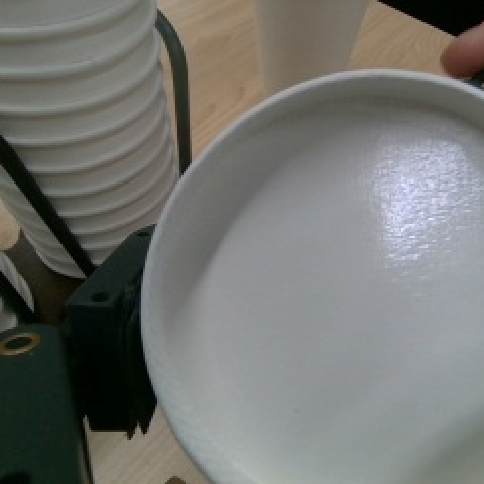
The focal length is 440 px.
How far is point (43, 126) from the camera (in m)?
0.156
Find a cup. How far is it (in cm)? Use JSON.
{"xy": [307, 29], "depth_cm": 28.0}
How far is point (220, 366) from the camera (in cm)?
7.7
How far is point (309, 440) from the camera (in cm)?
7.2
